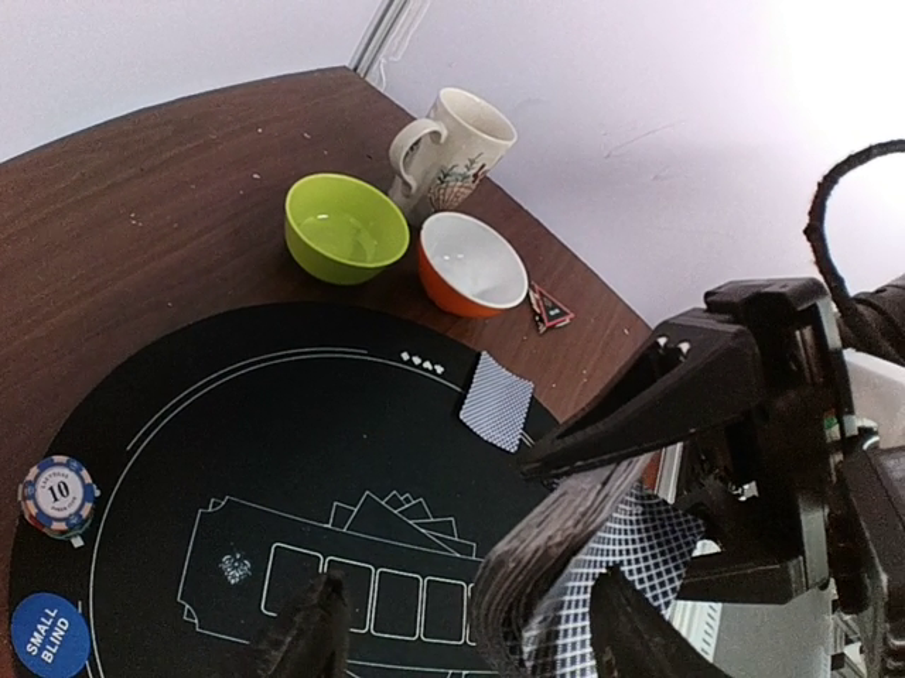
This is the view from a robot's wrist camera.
<question>Which way is the green bowl at x=347, y=232 from the fingertips, left or right, and how far in millimeters? Format: JSON Use signs: + is right.</question>
<answer>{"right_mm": -118}</answer>
<question>Teleop check — nudging the hand 270 mm forward, would it still be short of the mug at x=444, y=151? Format: JSON</question>
<answer>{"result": true}</answer>
<question>Left or right: which way must the jaws travel to line up with the mug at x=444, y=151? Format: JSON</question>
<answer>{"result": "left"}</answer>
